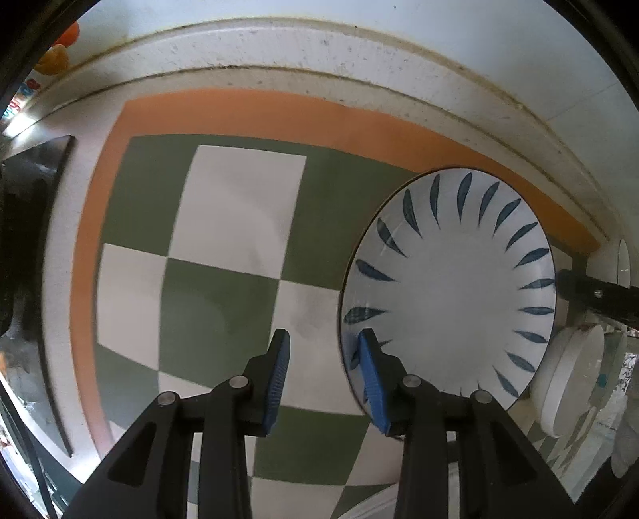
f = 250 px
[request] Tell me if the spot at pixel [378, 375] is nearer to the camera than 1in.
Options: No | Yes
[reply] No
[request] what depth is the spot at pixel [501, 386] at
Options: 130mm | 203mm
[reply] 130mm
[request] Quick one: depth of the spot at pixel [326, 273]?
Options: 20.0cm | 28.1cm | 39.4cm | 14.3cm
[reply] 14.3cm
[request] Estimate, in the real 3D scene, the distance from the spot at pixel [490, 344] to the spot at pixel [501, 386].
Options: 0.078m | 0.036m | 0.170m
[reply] 0.036m
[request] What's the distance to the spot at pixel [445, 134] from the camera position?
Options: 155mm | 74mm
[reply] 155mm
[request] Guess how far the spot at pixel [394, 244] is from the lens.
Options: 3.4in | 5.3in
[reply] 5.3in
